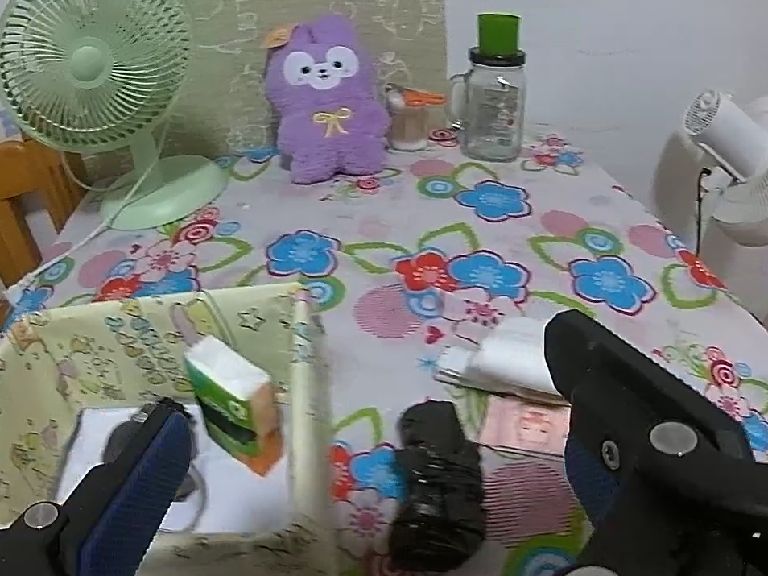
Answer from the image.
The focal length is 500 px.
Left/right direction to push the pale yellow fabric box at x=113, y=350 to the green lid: right.
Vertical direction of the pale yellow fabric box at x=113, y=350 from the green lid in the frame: down
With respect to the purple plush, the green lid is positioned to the right in the frame.
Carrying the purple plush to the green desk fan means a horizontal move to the left in the frame.
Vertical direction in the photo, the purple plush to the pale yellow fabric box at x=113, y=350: down.
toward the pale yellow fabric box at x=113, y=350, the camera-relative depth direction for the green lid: closer
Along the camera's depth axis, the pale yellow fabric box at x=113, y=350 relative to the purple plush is closer.
